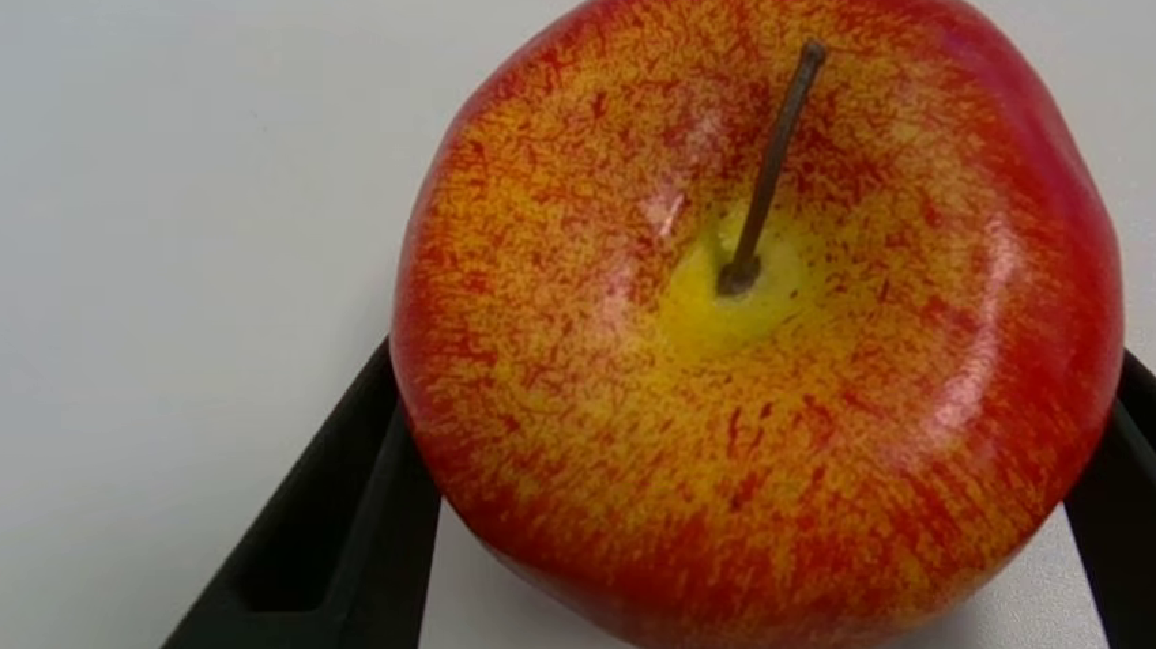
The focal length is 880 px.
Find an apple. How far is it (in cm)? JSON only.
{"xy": [759, 437], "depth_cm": 7.2}
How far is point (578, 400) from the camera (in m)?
0.07
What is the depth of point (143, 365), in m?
0.15
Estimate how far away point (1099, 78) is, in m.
0.16
